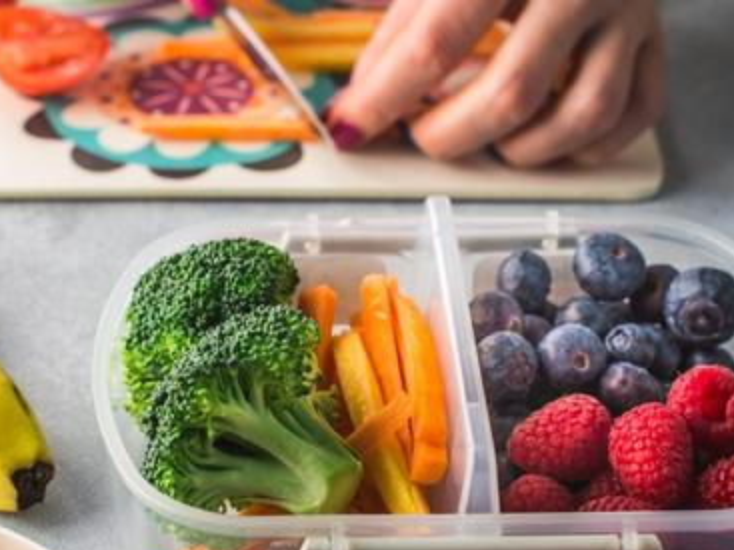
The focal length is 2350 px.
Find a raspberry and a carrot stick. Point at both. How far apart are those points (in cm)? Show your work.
Raspberry: pixel (563, 439), depth ≈ 58.9 cm
Carrot stick: pixel (423, 393), depth ≈ 60.4 cm
Gap across the image ≈ 3.6 cm
Depth gap = 60.4 - 58.9 = 1.5 cm
Distance = sqrt(gap across the image^2 + depth gap^2) = sqrt(3.6^2 + 1.5^2) = 3.9 cm
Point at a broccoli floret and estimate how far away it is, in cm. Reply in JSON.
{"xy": [249, 421], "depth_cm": 57.6}
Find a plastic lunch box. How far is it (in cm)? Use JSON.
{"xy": [465, 523], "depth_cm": 57.1}
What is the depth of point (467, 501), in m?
0.58
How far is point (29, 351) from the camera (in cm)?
68.4
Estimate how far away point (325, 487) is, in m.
0.57
